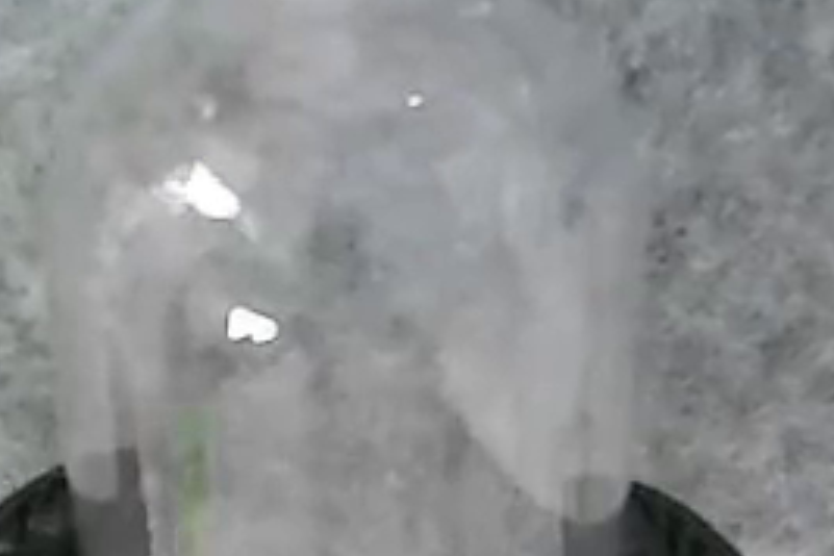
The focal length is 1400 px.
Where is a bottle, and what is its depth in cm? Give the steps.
Position in the image: (348, 248)
Edge pixels: (64, 379), (629, 379)
Apparent span = 629 - 64 = 565 px
Real span: about 4.9 cm
Distance = focal length * real span / apparent span = 1400 * 4.9 / 565 = 12.1 cm
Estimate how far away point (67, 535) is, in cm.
11.7
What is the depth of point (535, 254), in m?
0.11
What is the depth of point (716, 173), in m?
0.12
